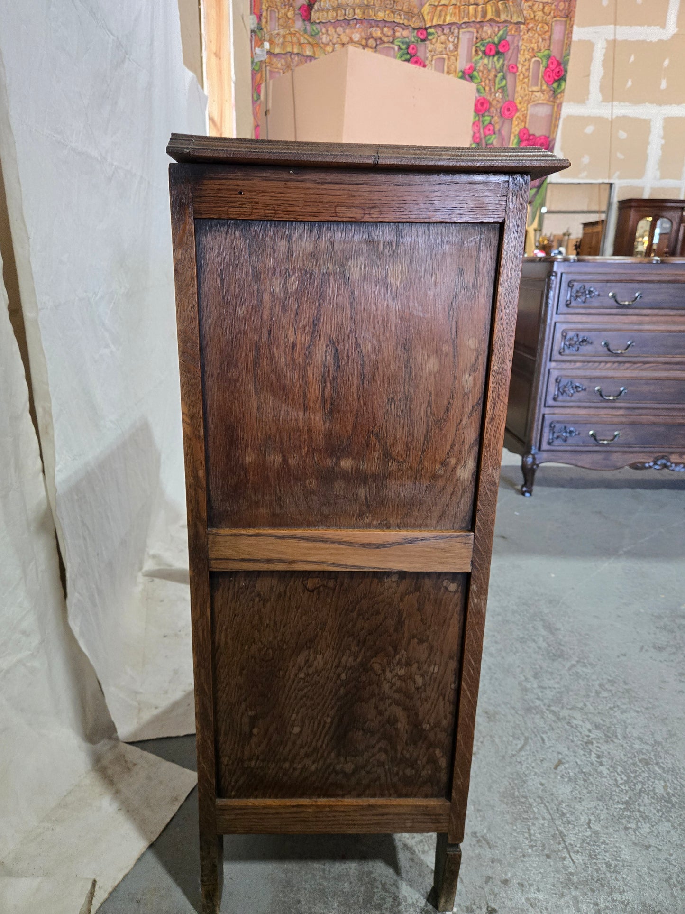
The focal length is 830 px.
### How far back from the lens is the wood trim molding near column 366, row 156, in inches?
35.6

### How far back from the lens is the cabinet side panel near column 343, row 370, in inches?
39.2

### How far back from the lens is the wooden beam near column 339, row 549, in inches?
41.2

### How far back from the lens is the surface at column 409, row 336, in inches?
39.0

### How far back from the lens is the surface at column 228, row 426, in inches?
39.7

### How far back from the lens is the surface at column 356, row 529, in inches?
41.2

